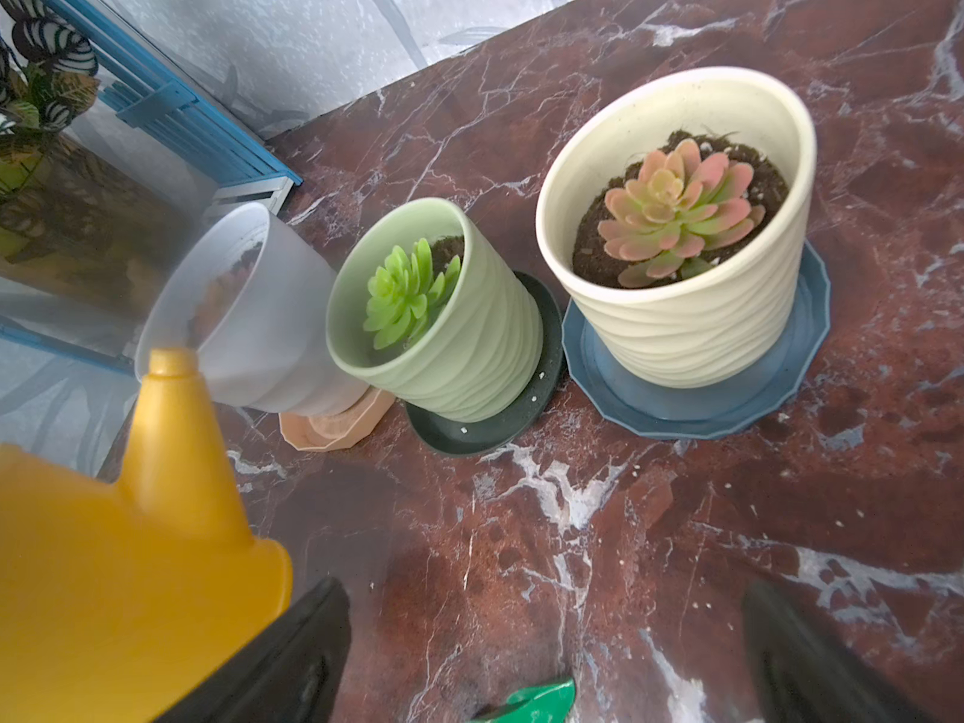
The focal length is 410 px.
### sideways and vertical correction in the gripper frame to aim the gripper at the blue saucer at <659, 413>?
The alignment correction needed for the blue saucer at <659, 413> in the gripper's own frame is 0.062 m to the right and 0.033 m down.

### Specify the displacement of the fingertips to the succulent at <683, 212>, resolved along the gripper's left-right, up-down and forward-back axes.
Reaching the succulent at <683, 212> means the fingers travel 0.055 m to the right, 0.066 m up and 0.110 m forward.

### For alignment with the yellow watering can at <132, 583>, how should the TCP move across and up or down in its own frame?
To center the yellow watering can at <132, 583> on the tool axis, the gripper moves 0.145 m to the left and 0.040 m down.

